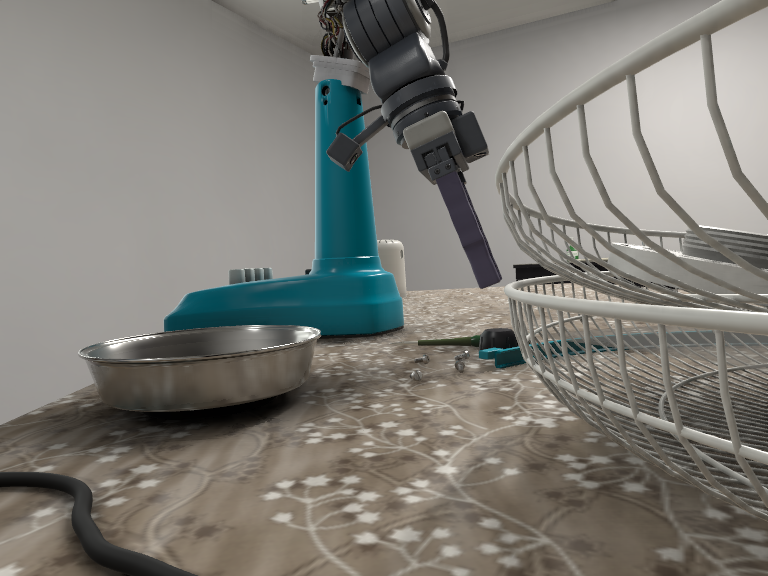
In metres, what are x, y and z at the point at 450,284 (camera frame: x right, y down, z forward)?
(0.549, -0.029, 4.445)

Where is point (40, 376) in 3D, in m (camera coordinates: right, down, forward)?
(-1.598, 0.412, 2.503)

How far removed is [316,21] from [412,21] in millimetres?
3809

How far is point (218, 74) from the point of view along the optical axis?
11.538 feet

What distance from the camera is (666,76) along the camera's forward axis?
11.852ft

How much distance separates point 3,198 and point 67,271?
1.385 ft

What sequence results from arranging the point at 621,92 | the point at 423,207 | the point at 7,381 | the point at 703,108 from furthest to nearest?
the point at 423,207 > the point at 621,92 > the point at 703,108 > the point at 7,381

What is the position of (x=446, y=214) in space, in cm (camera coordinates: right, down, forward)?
(51.4, -60.4, 442.5)

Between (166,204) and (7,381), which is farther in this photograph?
(166,204)

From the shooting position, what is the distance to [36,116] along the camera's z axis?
8.235 feet

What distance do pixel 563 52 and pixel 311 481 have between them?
4.322 metres

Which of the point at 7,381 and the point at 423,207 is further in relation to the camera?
the point at 423,207

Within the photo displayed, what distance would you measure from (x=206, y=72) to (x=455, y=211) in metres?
3.468

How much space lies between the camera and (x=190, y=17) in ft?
10.899

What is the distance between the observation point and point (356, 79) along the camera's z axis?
25.61 inches

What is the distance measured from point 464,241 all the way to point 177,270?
9.991 ft

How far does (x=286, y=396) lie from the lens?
14.28 inches

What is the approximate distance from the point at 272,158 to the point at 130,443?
389.9 centimetres

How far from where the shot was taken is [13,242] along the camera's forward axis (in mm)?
2413

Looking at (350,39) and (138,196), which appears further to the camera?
(138,196)

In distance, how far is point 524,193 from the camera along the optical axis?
4.111m

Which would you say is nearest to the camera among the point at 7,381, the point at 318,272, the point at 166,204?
the point at 318,272

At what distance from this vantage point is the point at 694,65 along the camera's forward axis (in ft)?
11.589
